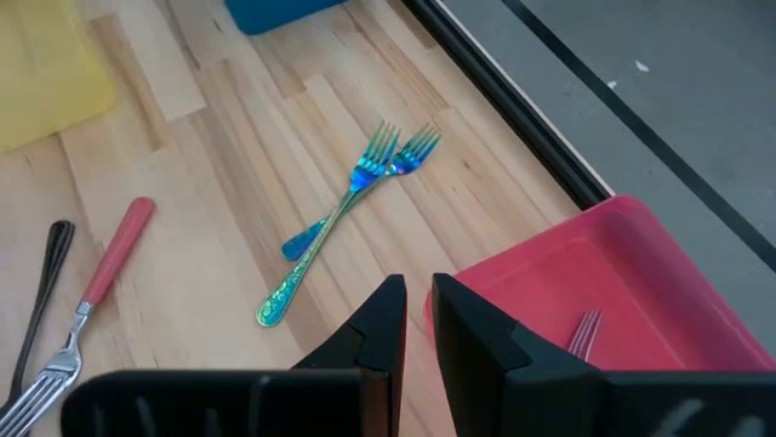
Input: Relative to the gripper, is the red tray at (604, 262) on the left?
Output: No
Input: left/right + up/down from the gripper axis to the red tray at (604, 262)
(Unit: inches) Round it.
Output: right 7 / down 4
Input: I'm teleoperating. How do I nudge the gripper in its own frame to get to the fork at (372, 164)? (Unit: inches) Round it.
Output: left 1 / down 1 / forward 10
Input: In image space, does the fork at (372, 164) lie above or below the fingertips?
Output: Above
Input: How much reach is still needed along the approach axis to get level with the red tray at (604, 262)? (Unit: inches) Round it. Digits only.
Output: 8
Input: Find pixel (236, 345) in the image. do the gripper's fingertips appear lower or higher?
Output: Higher
